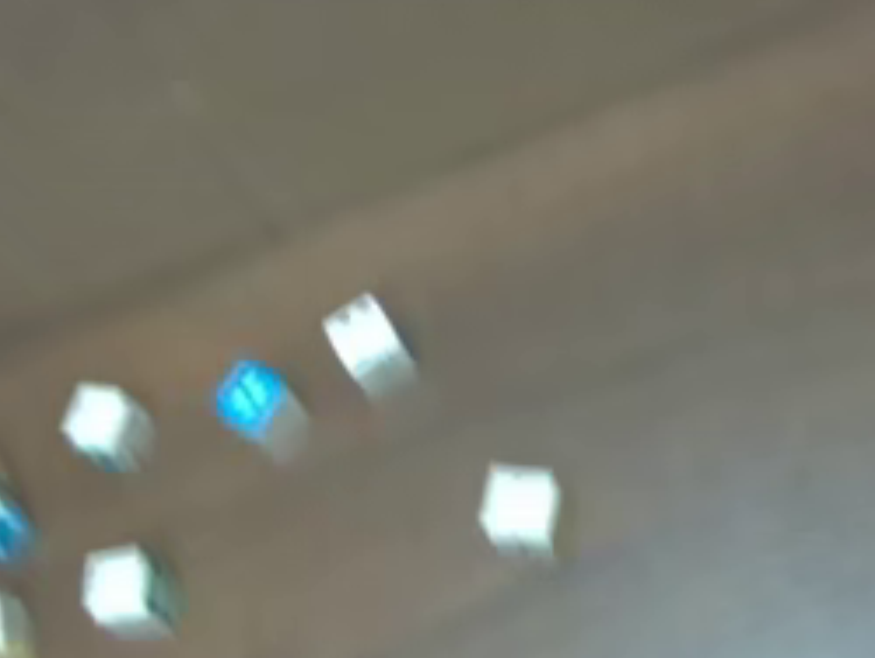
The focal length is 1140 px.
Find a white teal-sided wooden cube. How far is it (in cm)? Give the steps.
Location: (103, 421)
Edges: (68, 407), (149, 447)
Size in pixels = sqrt((149 - 68)^2 + (447 - 407)^2) = 90 px
True size ≈ 4.9 cm
Distance = focal length * true size / size in pixels = 1140 * 4.9 / 90 = 62.1 cm
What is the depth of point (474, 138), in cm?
62.5
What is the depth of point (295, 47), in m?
0.553
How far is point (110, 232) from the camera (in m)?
0.640
